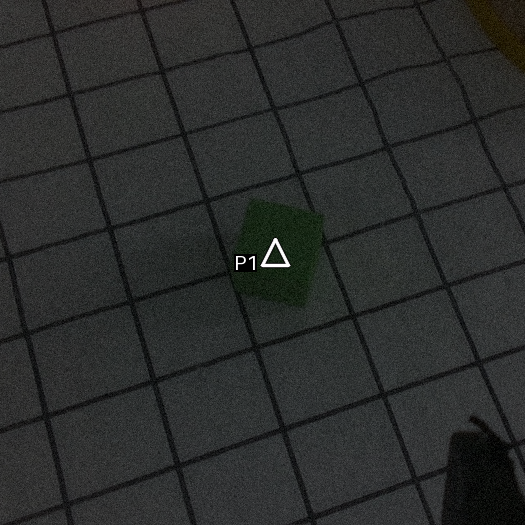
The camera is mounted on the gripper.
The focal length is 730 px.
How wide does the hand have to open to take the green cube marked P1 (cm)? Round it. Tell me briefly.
Something like 4cm.
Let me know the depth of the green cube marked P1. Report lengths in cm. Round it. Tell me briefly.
It's 32cm away.
